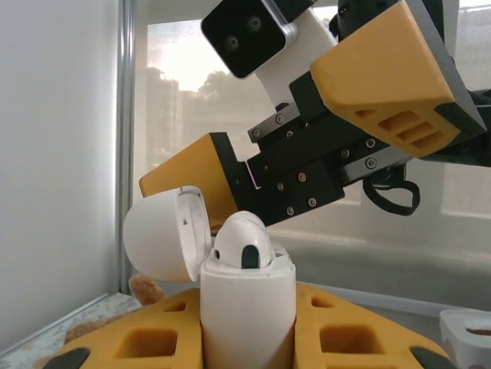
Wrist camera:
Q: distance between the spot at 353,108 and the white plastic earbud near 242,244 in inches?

approx. 2 inches

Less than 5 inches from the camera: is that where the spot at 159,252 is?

yes

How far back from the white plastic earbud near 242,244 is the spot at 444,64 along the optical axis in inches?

approx. 1 inch

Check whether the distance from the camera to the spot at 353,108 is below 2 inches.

no

